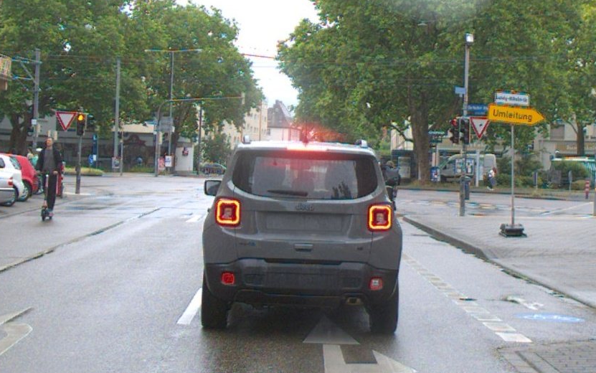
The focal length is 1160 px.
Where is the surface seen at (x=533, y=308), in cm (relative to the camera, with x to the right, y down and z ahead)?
(268, 131, 1311)

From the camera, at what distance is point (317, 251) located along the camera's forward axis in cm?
982

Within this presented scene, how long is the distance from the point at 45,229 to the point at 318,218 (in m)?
16.8

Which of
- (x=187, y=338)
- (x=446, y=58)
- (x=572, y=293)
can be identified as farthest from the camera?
(x=446, y=58)

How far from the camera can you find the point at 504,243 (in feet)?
73.2

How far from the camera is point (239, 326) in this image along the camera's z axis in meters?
10.5

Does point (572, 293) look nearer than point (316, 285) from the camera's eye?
No

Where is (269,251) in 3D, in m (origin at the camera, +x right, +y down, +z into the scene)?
(-0.24, 0.53, 9.92)

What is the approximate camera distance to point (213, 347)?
9665 millimetres

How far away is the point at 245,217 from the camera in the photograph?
9.93 meters

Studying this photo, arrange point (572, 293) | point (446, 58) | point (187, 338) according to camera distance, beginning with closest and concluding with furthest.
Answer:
point (187, 338) < point (572, 293) < point (446, 58)

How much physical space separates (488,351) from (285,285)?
70.0 inches

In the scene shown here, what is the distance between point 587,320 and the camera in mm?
12001

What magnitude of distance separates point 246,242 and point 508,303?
4.67 metres

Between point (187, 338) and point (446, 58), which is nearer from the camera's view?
point (187, 338)

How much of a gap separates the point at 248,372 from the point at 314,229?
5.61ft

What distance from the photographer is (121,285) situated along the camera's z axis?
1422 cm

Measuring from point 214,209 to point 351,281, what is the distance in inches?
52.6

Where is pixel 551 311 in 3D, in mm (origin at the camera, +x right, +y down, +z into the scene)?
(2799, 1318, 12754)

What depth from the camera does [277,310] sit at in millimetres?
9891

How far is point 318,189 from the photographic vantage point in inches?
390

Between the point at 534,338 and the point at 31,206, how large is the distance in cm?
2692
